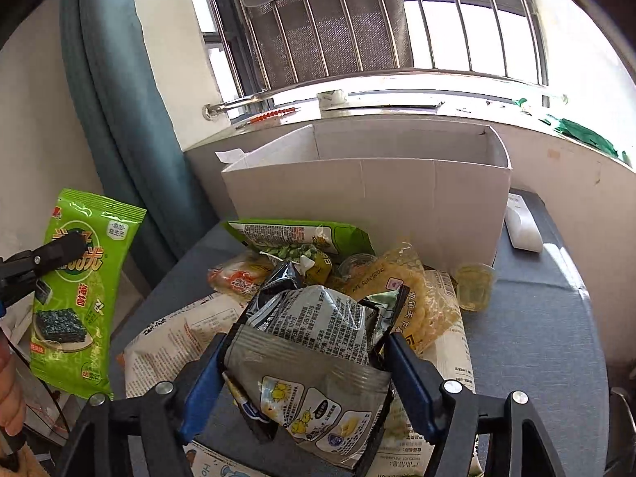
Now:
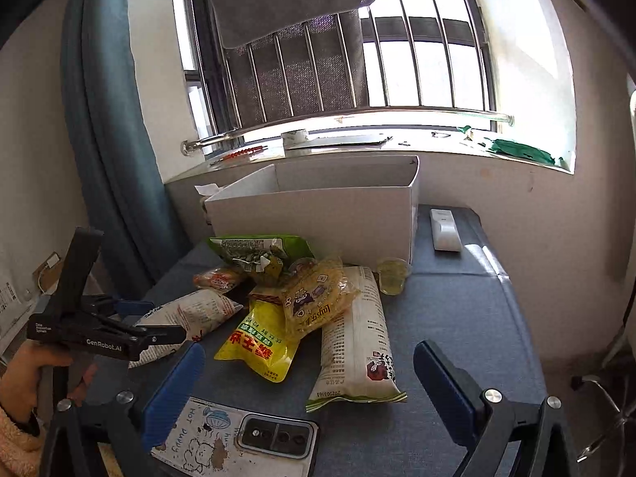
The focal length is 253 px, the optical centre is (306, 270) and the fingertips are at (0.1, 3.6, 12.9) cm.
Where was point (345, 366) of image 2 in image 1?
[422, 443]
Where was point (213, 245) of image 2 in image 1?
[234, 231]
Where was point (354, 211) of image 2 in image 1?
[433, 193]
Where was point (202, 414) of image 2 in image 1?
[219, 474]
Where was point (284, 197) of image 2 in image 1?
[332, 167]
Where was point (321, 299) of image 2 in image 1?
[400, 324]
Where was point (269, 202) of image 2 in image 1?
[311, 174]
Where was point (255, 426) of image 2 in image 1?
out of view
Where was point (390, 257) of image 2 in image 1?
[475, 261]
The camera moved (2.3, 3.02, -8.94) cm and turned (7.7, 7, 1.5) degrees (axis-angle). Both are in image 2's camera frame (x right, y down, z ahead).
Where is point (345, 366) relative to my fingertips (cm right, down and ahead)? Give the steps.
Match in image 1: (422, 443)
Lens distortion: too large to triangulate
Estimated depth ≈ 18.4 cm
Right of the camera ≈ 3.0 cm
Down from the camera ≈ 7.4 cm
Offset = (right, down, depth) - fingertips = (3.0, 7.4, 18.4) - (0.1, 3.6, 12.9) = (2.9, 3.8, 5.5) cm
Between the fingers? no
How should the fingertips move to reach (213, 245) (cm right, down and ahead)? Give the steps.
Match in image 1: (234, 231)
Lens distortion: small
Corrected for the turn = (234, 231) rotated by (-7.7, -7, -1.5) degrees = (200, 267)
Parallax in y = 267 - 245 = 22 px
Pixels from centre = 267 - 270 = -3 px
Depth = (focal length × move down - pixels from centre × move ahead) / parallax = (253 × 3.02 - (-3) × (-8.94)) / 22 = (764.06 - 26.82) / 22 = 737.24 / 22 = 33.5 cm
Right of the camera ≈ -12.9 cm
Down from the camera ≈ -3.5 cm
Offset = (right, down, depth) - fingertips = (-12.9, -3.5, 33.5) - (0.1, 3.6, 12.9) = (-13.0, -7.1, 20.6) cm
Between the fingers? no
